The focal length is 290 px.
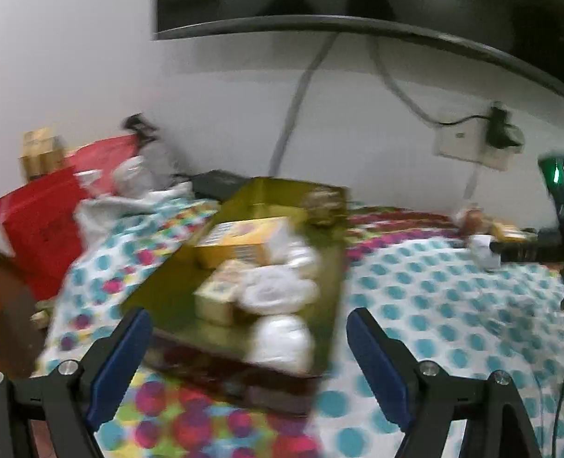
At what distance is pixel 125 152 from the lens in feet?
1.668

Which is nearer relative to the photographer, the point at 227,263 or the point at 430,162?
the point at 227,263

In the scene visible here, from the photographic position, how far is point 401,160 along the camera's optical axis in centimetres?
48.9

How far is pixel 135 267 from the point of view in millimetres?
304

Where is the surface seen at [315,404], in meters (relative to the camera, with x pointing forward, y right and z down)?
(0.180, 0.028, 0.128)

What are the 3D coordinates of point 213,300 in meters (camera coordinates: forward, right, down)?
(0.228, -0.056, 0.060)

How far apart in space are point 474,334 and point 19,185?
1.380 m

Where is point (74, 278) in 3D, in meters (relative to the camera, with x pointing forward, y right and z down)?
(0.299, -0.271, 0.067)

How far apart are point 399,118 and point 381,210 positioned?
0.173 metres

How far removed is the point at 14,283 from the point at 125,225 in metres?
1.349

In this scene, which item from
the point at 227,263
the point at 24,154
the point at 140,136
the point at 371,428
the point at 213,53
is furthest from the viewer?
the point at 140,136

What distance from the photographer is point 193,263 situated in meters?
0.291

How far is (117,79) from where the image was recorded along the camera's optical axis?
51.6 cm

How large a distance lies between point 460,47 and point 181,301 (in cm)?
51.7

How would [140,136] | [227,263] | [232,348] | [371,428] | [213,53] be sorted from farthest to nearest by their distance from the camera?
[140,136] > [213,53] > [227,263] > [232,348] > [371,428]

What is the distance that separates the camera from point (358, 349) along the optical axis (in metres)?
0.099

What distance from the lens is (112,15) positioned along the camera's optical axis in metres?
0.436

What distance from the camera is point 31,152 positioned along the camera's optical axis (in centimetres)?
34.3

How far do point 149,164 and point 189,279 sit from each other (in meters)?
0.330

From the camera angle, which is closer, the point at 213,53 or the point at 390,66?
the point at 390,66

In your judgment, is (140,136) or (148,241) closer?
(148,241)

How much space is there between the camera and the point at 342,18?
32.2 cm

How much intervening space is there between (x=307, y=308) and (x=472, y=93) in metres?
0.483
